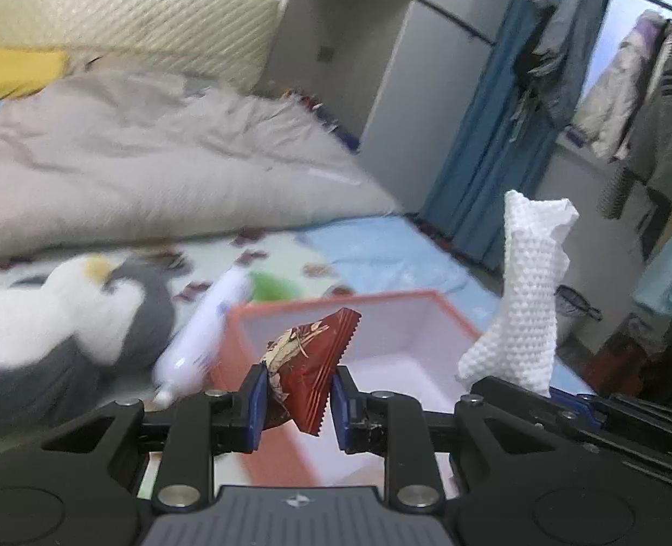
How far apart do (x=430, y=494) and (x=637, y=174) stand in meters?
1.244

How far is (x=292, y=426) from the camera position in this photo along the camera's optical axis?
299 millimetres

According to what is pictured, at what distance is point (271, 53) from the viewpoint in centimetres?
185.3

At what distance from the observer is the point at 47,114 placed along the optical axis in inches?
29.60

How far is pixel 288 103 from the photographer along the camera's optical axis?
4.648 feet

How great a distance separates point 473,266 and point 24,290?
2.412 meters

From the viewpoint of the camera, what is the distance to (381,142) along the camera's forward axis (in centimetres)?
205.9

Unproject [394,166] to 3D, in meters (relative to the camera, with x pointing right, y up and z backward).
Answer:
(0.334, 0.603, -2.234)

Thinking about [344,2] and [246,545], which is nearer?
[246,545]

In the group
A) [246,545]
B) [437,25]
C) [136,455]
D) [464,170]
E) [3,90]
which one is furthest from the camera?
[464,170]

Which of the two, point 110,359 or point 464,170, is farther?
point 464,170

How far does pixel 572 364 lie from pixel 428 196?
137.5 centimetres

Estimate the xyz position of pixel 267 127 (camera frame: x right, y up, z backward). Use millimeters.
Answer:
(-207, 460, -1209)

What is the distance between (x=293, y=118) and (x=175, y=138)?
1.866 feet

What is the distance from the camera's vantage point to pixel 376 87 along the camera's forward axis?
185.7cm

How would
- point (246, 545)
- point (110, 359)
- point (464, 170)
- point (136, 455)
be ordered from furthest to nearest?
point (464, 170)
point (110, 359)
point (136, 455)
point (246, 545)

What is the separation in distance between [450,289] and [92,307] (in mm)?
693

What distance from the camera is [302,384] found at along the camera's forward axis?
14.1 centimetres

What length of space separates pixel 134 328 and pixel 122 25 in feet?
5.468

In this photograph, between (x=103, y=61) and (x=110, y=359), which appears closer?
(x=110, y=359)

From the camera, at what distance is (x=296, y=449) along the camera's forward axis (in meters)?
0.284

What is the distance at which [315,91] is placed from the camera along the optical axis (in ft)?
6.987

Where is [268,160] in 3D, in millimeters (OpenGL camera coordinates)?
(-168, 288, -996)
